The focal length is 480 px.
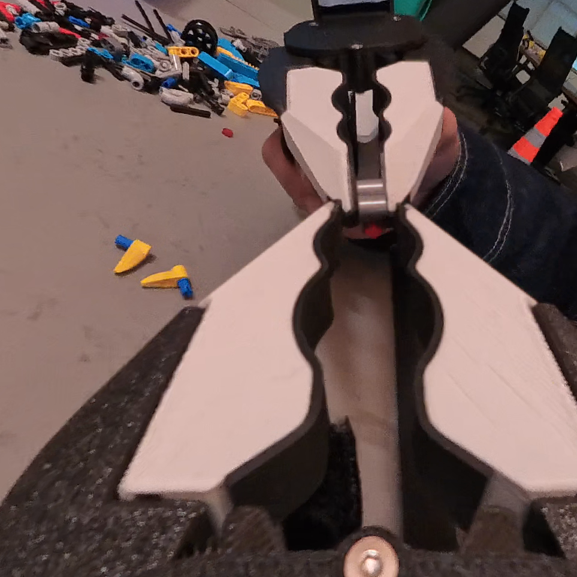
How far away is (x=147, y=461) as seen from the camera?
7.3 cm

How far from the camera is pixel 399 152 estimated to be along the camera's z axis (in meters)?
0.16

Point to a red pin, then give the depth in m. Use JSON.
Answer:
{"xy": [369, 229], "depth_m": 0.150}

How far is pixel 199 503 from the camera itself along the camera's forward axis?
2.65 inches

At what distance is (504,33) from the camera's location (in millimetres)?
4011

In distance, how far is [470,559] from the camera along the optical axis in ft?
0.17

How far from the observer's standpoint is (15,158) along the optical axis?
269 millimetres

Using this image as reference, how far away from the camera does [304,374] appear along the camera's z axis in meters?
0.08
